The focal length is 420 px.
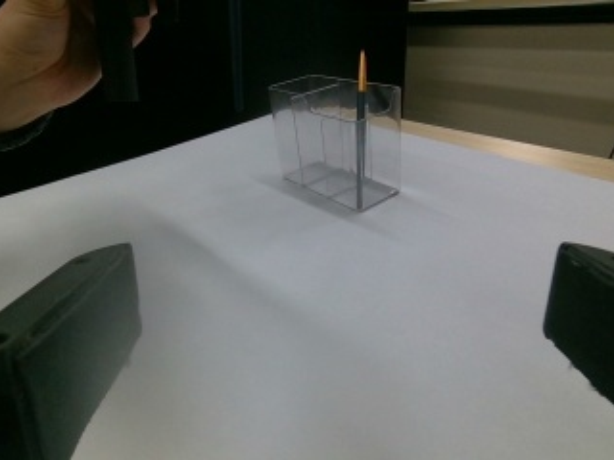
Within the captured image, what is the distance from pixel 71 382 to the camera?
0.201ft

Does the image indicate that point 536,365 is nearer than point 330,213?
Yes

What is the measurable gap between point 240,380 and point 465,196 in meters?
0.26

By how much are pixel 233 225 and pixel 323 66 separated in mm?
988

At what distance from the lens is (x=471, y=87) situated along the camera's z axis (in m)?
1.55

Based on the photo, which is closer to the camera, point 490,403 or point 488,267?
point 490,403

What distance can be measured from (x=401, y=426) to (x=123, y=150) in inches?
40.32

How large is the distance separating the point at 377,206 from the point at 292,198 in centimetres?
8.7

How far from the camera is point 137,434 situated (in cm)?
20.9

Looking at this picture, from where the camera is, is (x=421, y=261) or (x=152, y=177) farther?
(x=152, y=177)

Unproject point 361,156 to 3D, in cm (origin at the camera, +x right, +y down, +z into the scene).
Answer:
(4.7, -6.3, 35.9)

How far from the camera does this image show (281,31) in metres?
1.12

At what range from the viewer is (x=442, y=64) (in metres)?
1.59

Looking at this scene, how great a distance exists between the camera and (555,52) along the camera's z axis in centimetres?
130.8

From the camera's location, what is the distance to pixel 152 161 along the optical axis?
0.56 metres

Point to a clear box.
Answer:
(336, 142)

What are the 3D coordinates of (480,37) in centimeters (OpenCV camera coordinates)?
(60.3, -67.0, 144.7)

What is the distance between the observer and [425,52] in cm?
162.0
